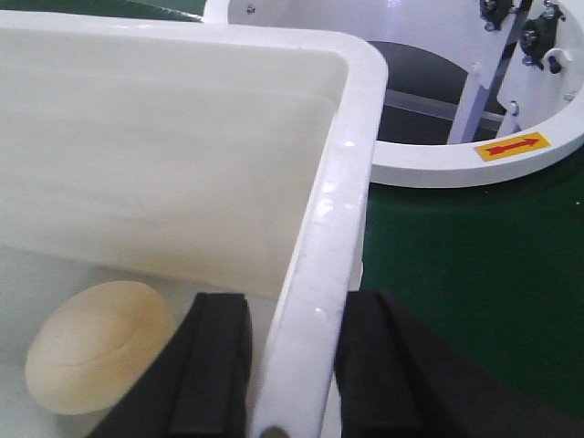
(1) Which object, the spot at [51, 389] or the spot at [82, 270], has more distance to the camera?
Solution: the spot at [82, 270]
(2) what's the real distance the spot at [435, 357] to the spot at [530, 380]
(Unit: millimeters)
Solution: 331 millimeters
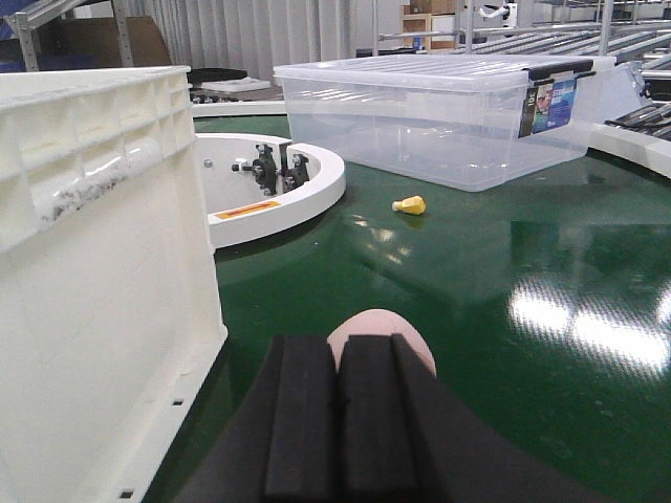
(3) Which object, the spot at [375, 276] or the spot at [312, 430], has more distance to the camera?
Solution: the spot at [375, 276]
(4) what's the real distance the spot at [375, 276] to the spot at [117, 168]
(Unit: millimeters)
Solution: 322 millimeters
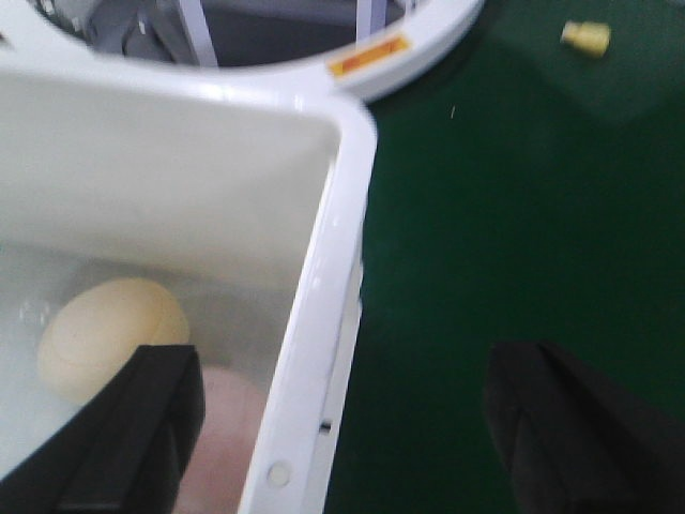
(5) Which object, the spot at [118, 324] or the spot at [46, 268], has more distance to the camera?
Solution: the spot at [46, 268]
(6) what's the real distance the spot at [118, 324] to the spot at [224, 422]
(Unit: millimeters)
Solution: 82 millimeters
